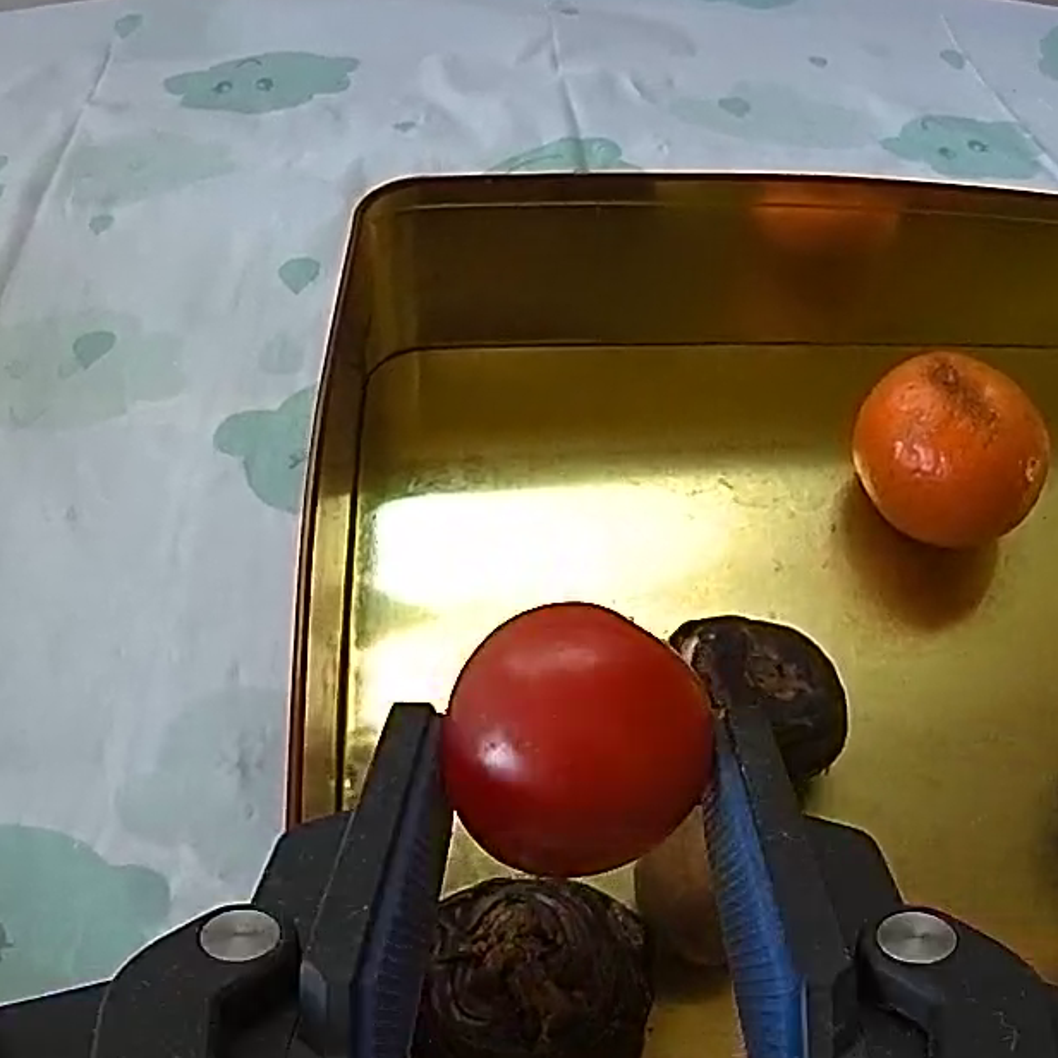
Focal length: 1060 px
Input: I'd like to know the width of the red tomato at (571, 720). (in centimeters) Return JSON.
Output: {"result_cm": 3.0}
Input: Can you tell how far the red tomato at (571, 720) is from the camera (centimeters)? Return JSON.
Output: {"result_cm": 10.7}
